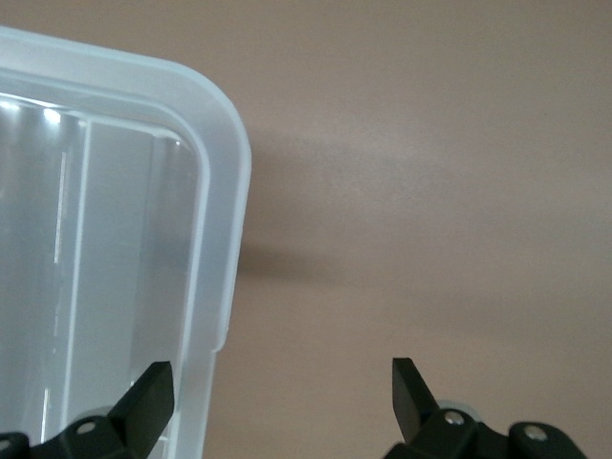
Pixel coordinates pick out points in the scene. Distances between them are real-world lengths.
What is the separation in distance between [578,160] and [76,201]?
0.42m

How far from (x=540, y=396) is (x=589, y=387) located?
0.05 meters

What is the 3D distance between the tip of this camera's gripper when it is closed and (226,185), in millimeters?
83

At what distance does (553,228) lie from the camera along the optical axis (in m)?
0.34

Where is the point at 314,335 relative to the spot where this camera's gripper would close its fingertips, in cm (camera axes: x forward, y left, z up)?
(18.1, -1.6, -3.7)

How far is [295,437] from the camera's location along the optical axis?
360mm

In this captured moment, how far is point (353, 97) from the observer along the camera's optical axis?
0.31m

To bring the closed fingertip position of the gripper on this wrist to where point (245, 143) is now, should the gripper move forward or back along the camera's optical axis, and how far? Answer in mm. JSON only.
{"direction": "back", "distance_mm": 22}

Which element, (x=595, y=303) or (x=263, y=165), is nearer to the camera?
(x=263, y=165)

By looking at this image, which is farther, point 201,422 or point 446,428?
point 201,422

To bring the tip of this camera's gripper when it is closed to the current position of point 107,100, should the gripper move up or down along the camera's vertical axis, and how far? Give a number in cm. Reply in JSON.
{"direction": "up", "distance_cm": 11.3}

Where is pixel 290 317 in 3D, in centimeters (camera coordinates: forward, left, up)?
(34.0, 1.7, -8.0)

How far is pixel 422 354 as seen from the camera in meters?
0.35

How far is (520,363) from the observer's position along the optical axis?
1.189 feet

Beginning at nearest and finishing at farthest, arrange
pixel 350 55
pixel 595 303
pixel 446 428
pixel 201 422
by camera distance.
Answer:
pixel 446 428 < pixel 201 422 < pixel 350 55 < pixel 595 303

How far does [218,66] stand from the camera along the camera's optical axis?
30.3 cm

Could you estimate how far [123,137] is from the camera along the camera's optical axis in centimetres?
26.3

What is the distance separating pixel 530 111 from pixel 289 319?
0.936ft

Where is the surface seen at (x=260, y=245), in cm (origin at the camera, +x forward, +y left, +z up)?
(32.8, 4.2, -1.3)

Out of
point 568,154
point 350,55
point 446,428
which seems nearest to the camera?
point 446,428

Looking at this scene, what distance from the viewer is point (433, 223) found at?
13.18 inches

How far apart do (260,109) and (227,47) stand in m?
0.06

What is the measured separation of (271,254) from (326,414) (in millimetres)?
168

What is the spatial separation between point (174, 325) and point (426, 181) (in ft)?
0.80

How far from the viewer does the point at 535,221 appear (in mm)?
340

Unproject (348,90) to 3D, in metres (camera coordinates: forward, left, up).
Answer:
(0.313, -0.034, 0.119)

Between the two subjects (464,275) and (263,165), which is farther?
(464,275)
